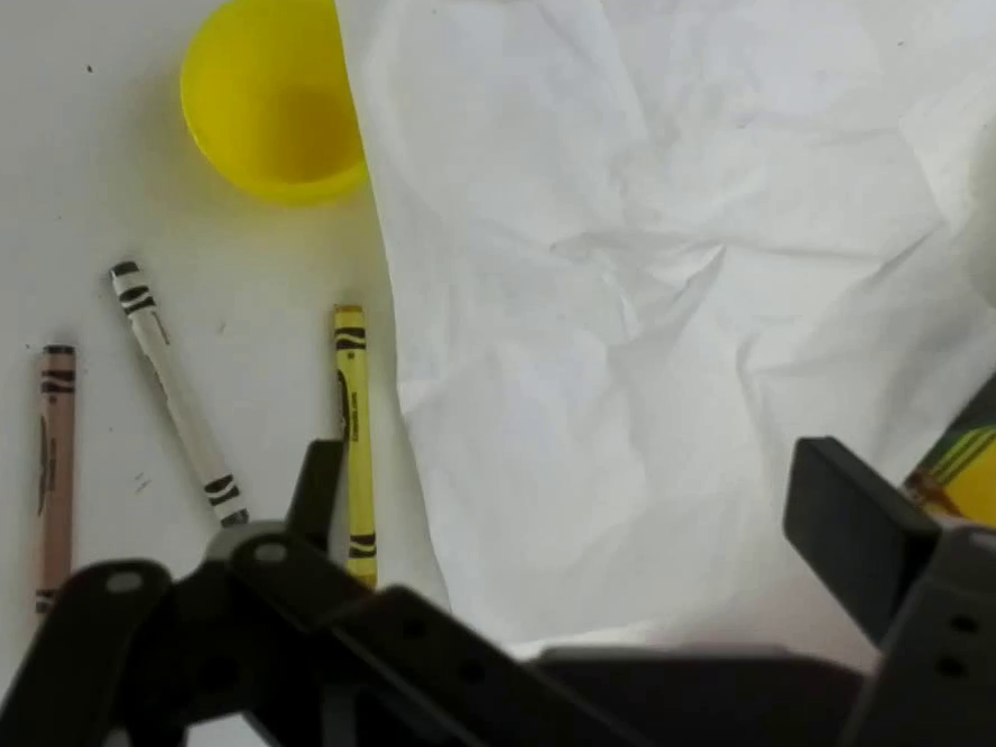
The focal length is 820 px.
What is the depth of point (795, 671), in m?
0.094
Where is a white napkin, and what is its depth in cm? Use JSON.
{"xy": [684, 298], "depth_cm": 26.0}
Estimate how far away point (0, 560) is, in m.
0.233
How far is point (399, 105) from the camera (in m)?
0.225
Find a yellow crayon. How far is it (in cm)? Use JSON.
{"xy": [350, 332], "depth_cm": 24.3}
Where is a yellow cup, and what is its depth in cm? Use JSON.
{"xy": [265, 97], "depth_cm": 24.7}
